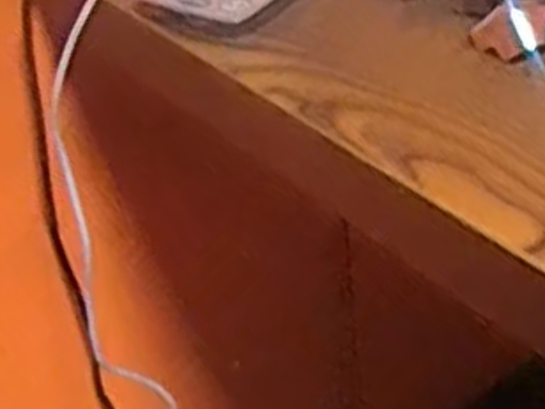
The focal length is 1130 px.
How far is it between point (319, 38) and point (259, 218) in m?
0.349

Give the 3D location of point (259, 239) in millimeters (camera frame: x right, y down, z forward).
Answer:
(-10, 27, 870)

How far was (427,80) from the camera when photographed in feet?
1.558

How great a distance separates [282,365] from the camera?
0.950 metres

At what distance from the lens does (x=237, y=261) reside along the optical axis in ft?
2.877

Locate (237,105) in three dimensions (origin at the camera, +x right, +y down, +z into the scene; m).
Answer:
(-0.023, -0.067, 0.761)

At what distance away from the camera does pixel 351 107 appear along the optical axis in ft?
1.504

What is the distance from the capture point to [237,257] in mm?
876

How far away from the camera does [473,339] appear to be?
40.83 inches

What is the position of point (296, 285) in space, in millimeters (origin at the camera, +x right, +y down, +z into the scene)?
(19, 64, 908)

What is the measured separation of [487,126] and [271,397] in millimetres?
564

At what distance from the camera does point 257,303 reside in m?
0.911

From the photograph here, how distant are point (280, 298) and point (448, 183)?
517 mm

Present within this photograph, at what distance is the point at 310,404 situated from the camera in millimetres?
981

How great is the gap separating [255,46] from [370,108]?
3.14 inches

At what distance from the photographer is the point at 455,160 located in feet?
1.378

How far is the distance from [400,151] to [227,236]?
44.3 centimetres
